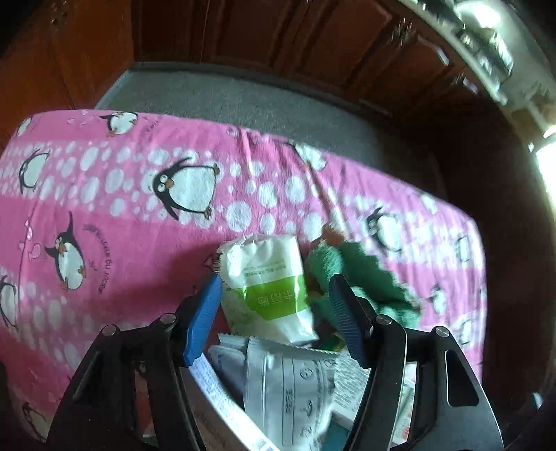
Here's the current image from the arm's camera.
Which is at a greater distance from the camera, the spot at pixel (320, 371) or the spot at pixel (135, 240)? Answer in a sentence.
The spot at pixel (135, 240), it's more distant.
How far is the spot at pixel (135, 240) away from the spot at pixel (358, 338)? (in centimetres) Tell me briefly.
Roughly 14.8 centimeters in a straight line.
Would you say the spot at pixel (162, 348) sits under 10 centimeters away from the camera?
Yes.
